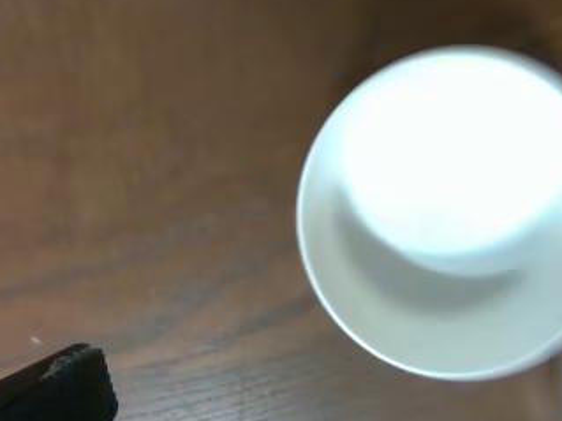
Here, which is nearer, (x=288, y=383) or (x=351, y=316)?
(x=351, y=316)

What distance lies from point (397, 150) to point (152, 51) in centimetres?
11.6

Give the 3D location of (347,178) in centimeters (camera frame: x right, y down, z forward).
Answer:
(3.0, -1.4, 24.5)

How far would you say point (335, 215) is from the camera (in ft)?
0.777

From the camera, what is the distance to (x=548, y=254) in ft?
0.751

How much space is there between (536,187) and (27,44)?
0.232m

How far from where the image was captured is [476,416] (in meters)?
0.250

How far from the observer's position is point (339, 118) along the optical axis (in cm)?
21.1

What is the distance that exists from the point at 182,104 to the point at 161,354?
0.362 ft

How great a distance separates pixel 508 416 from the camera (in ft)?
0.816

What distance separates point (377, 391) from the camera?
25.5cm

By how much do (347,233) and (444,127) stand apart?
2.50 inches

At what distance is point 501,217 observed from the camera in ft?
0.801

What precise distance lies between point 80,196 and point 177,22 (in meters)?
0.087

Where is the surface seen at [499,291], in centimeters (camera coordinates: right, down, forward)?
(9.5, 3.6, 23.9)

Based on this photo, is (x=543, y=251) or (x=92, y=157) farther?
(x=92, y=157)

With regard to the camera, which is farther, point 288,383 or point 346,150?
point 288,383

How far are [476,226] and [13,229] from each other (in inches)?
7.99

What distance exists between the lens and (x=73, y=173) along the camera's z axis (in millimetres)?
266

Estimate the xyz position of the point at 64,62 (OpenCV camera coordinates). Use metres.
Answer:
(-0.093, -0.065, 0.265)

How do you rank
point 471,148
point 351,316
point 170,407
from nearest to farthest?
1. point 351,316
2. point 471,148
3. point 170,407

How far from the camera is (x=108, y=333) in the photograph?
0.267 meters

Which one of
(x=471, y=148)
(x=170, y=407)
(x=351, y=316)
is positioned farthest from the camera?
(x=170, y=407)
